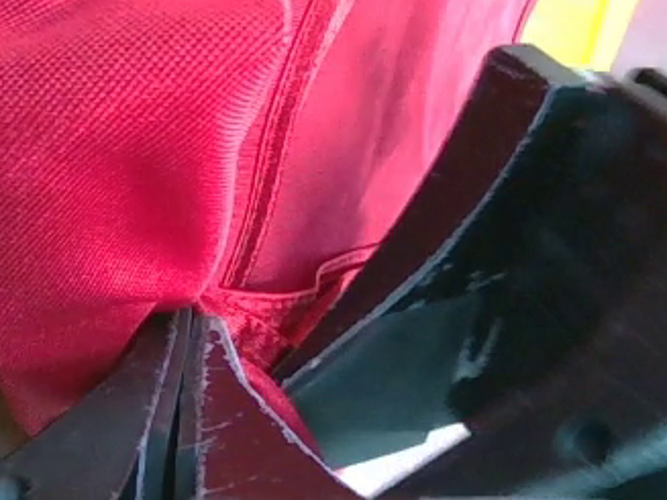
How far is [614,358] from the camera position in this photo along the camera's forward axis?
13.4 centimetres

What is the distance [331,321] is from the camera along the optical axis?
16.9 centimetres

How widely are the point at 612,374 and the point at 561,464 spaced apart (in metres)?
0.02

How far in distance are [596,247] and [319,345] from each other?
2.26 inches

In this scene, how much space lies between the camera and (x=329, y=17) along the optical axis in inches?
6.58

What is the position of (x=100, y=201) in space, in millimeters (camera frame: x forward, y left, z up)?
(101, 30, 6)

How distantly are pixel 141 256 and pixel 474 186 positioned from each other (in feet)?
0.25

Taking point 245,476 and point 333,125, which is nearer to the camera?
point 245,476

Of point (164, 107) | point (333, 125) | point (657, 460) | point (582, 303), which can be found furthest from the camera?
point (333, 125)

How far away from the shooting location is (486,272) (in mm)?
173

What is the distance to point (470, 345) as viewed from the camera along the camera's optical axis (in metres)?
0.19

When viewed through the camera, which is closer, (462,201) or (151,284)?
(151,284)

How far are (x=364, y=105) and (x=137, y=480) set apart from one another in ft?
0.46

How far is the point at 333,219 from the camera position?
0.21 metres

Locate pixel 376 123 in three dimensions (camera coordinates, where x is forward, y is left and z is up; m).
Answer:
(0.209, -0.011, 0.033)

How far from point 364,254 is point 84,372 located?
5.05 inches

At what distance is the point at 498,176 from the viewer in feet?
0.52

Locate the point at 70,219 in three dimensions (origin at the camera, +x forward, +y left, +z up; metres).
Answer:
(0.099, 0.034, 0.004)

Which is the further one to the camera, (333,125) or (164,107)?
(333,125)

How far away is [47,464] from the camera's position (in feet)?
0.26

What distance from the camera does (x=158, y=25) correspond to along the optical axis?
9.8 centimetres

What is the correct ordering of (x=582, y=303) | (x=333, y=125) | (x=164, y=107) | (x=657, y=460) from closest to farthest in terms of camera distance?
(x=164, y=107) < (x=657, y=460) < (x=582, y=303) < (x=333, y=125)

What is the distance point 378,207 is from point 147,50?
0.14m
